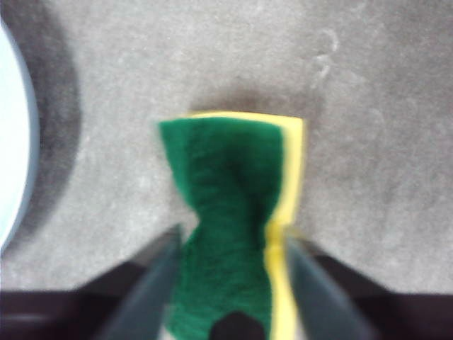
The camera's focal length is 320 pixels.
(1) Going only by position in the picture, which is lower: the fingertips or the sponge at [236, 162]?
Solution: The fingertips are lower in the picture.
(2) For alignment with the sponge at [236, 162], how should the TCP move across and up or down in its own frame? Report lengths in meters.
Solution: Go 0.002 meters to the right and 0.023 meters up.
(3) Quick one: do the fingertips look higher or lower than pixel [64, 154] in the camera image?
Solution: In the camera image, the fingertips appear lower than pixel [64, 154].
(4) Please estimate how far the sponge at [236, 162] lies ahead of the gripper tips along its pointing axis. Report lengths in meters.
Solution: 0.021 meters in the pointing direction.
